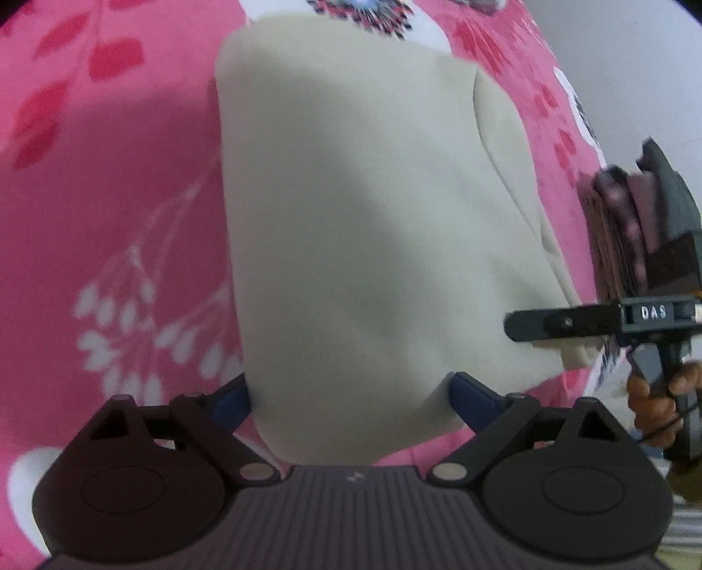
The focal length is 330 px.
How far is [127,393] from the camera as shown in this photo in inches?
5.47

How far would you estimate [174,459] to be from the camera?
61 millimetres

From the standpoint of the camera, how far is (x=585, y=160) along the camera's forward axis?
454 millimetres

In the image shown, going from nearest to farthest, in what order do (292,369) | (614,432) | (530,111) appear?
(614,432), (292,369), (530,111)

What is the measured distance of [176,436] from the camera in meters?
0.086

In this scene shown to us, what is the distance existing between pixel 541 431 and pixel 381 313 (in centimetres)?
8.4

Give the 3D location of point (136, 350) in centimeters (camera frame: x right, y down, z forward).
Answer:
(-11.1, 2.3, 14.3)

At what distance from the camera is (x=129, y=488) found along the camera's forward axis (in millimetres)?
48

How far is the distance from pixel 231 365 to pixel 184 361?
0.085 feet

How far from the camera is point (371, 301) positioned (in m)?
0.145

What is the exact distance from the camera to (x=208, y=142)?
0.167m

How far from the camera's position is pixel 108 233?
13.9cm

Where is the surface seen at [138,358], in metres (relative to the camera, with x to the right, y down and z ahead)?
(-0.111, 0.027, 0.143)

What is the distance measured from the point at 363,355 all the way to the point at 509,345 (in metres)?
0.087

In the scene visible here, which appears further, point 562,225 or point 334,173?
point 562,225

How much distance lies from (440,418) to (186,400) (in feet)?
0.368

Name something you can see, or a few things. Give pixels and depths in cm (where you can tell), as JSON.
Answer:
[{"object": "pale wall", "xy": [637, 56]}, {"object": "cream garment", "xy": [364, 211], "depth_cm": 14.6}, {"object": "pink bedspread", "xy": [110, 211], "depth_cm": 13.9}]

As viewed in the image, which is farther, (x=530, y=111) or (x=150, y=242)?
(x=530, y=111)
